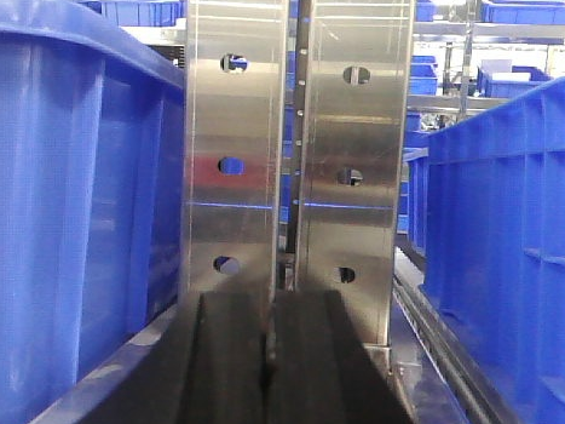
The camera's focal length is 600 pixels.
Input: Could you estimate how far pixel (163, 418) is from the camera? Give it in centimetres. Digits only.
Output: 7.6
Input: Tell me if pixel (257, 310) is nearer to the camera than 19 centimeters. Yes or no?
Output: Yes.
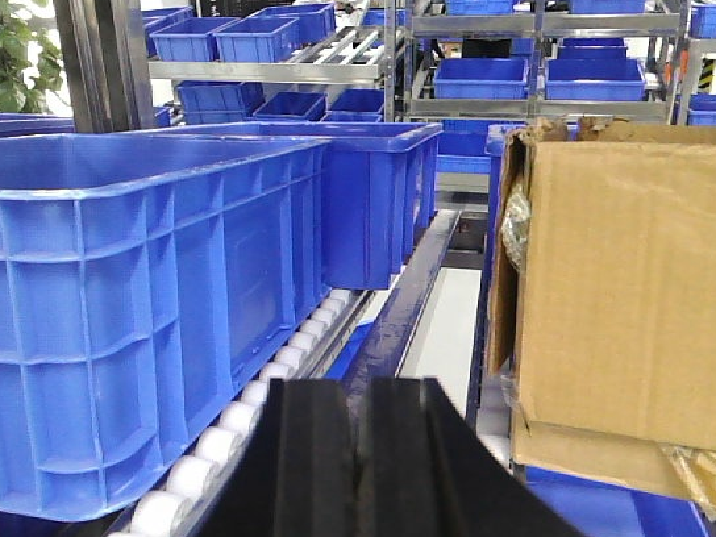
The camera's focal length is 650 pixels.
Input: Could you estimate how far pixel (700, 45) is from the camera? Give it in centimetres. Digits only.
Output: 249.3
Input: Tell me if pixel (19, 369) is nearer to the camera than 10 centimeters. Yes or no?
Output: No.
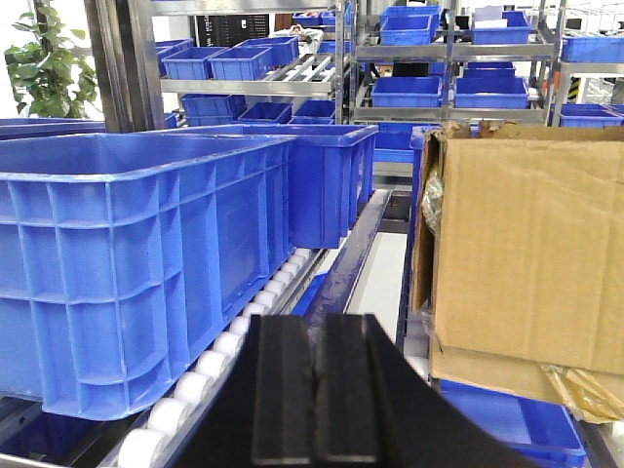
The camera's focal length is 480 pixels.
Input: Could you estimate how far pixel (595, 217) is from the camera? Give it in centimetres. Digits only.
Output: 31.7
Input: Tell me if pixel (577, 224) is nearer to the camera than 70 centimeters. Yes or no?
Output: Yes.
